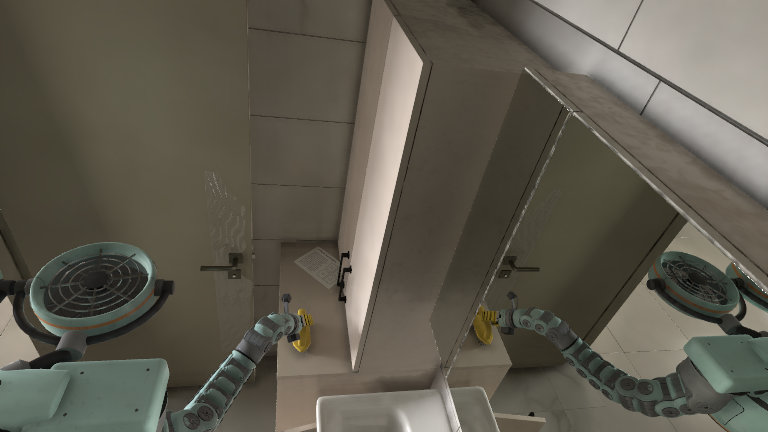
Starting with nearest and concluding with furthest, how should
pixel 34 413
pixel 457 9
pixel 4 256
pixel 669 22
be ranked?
pixel 669 22 → pixel 34 413 → pixel 457 9 → pixel 4 256

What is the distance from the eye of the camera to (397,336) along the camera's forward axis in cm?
139.6

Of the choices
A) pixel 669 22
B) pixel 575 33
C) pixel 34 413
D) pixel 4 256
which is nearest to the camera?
pixel 669 22

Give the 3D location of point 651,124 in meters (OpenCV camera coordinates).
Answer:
(0.425, -0.145, 0.688)

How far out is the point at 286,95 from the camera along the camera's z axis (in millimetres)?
1510

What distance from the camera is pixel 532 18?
104.3 centimetres

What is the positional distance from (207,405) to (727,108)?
114.6cm

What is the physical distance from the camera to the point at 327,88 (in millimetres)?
1517

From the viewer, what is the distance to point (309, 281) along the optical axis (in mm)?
1778

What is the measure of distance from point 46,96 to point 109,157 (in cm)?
22.9

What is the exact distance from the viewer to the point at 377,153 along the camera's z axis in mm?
1209

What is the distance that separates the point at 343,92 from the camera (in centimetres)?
153.6

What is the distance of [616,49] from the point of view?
0.64 metres

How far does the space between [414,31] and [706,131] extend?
62.0 cm

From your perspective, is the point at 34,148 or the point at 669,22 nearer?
the point at 669,22

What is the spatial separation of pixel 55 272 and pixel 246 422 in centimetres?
148.0

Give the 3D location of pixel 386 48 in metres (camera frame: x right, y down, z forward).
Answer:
(0.007, -0.442, 1.142)

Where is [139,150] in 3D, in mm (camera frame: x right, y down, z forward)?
(-778, -209, 1378)

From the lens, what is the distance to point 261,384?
231.7 centimetres

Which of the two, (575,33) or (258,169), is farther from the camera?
(258,169)

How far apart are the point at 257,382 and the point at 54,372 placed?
5.436 feet

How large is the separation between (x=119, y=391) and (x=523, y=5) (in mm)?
1224

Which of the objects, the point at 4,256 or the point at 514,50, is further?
the point at 4,256
